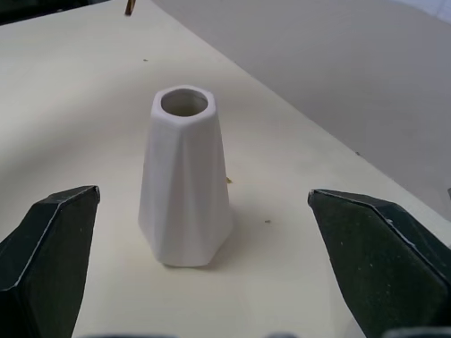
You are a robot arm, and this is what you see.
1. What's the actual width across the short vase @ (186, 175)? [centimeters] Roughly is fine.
6 centimetres
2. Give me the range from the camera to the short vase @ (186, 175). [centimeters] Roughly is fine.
23 centimetres
